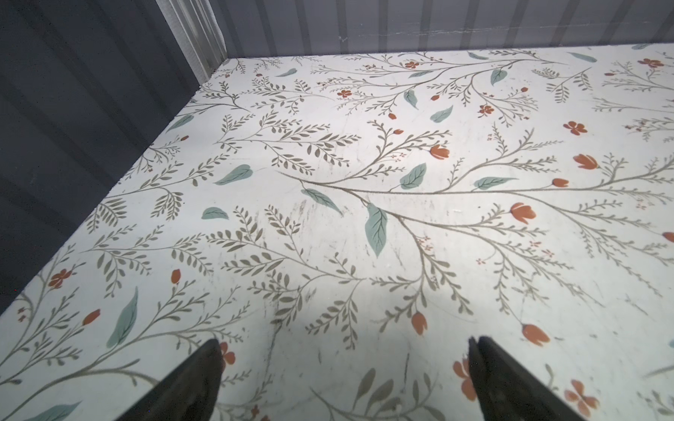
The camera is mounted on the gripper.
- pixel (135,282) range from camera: 17.4 centimetres.
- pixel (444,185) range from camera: 18.9 centimetres.
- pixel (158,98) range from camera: 33.8 centimetres.
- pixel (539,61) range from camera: 27.1 centimetres.
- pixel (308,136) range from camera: 24.3 centimetres.
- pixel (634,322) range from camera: 12.3 centimetres.
